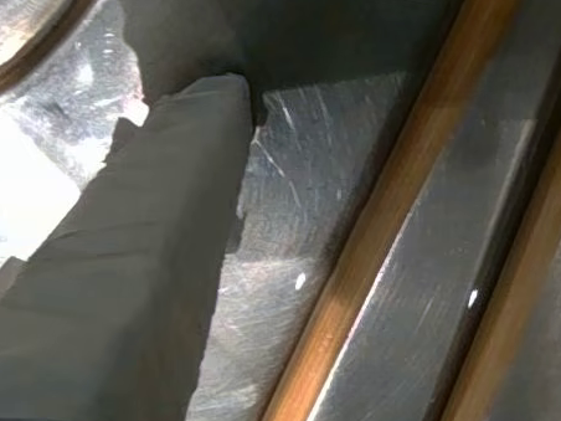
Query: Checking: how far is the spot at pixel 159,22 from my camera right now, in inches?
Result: ~5 in
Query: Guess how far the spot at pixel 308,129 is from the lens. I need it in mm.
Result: ~138 mm
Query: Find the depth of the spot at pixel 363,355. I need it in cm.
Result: ~16 cm
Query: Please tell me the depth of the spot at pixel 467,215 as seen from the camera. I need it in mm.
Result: ~145 mm
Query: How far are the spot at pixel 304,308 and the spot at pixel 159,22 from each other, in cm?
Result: ~6 cm
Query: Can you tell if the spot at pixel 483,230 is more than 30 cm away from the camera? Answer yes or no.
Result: no
